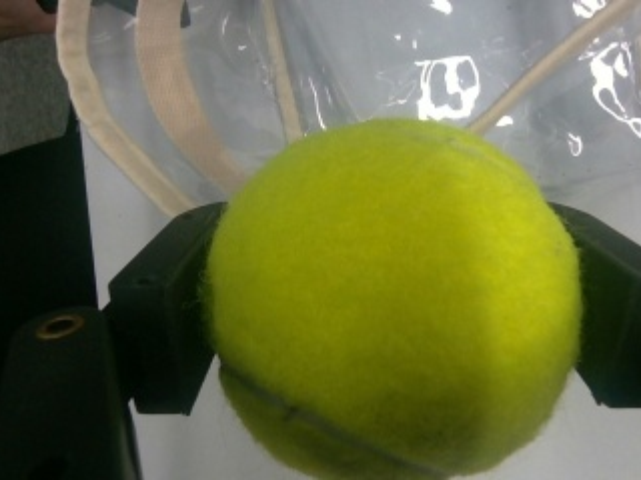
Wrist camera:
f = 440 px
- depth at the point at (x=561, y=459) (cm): 26.2
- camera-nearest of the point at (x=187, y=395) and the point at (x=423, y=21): point at (x=187, y=395)
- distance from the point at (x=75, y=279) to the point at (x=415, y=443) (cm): 45.0
